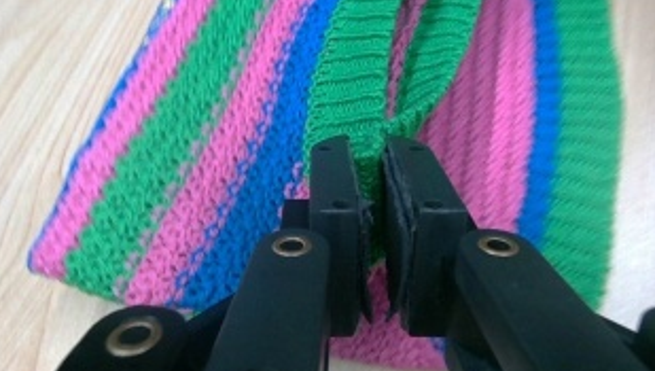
(1) Camera-to-pixel [83, 126] range, in centimeters? Digits only.
Solution: 17.9
(2) How far does pixel [145, 287] lie from the point of view of this shot, in centimeters? Digits only.
Solution: 12.2
(3) How far is pixel [198, 41] from me, looking through this camera, in centimeters? Digits only.
Solution: 14.9
(4) Pixel [85, 261] vs pixel [176, 28]: is the first one nearer the camera? (yes/no)
Solution: yes
(5) Measure pixel [145, 287] to pixel [83, 126], straight line. In centimeters, please. Digits only.
Solution: 8.9
(6) Is pixel [554, 336] more than 10 cm from where the picture was taken? (yes/no)
Solution: no
(7) What depth would a depth sensor at the camera report for pixel [473, 369], in centimeters? Digits only.
Solution: 7.3
